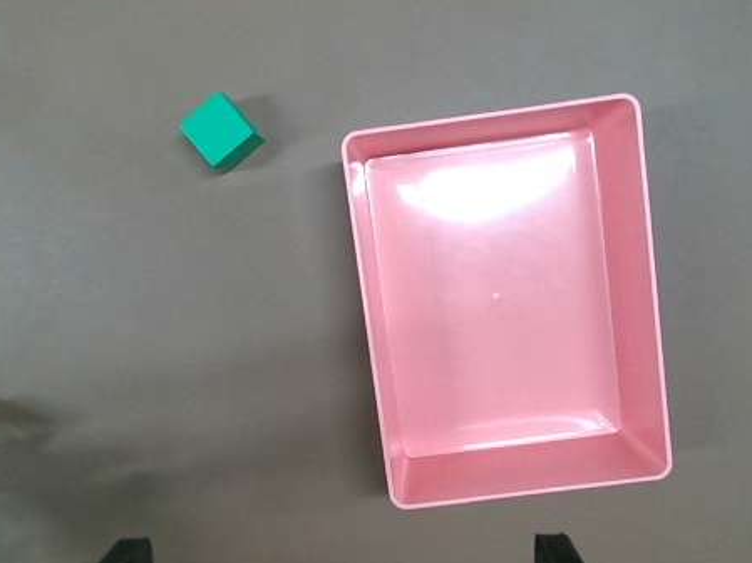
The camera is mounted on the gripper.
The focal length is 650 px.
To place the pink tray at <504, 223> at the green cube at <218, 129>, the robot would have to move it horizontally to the left in the image.
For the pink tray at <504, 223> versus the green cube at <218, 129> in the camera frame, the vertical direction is down.
